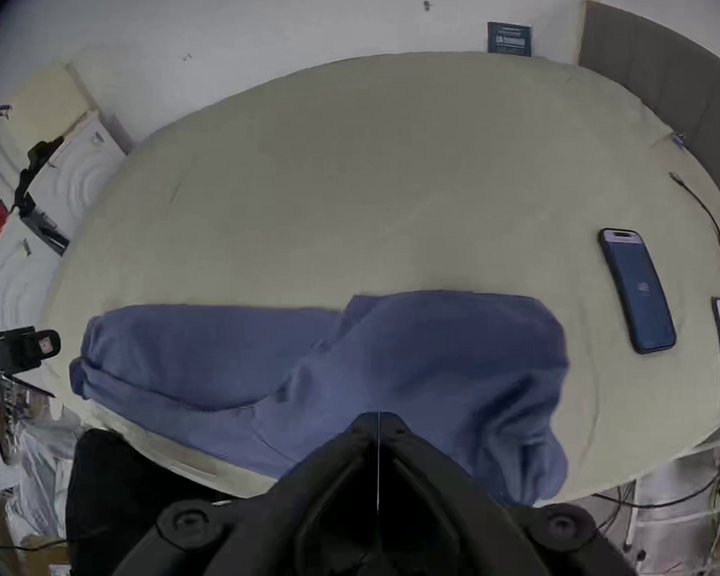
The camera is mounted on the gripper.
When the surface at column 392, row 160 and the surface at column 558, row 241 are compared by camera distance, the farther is the surface at column 392, row 160.
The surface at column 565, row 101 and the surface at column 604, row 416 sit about 0.59 m from each other.
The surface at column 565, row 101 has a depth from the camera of 0.36 m.
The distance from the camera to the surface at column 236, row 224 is 0.35 m.
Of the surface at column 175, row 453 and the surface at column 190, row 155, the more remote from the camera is the surface at column 190, row 155.
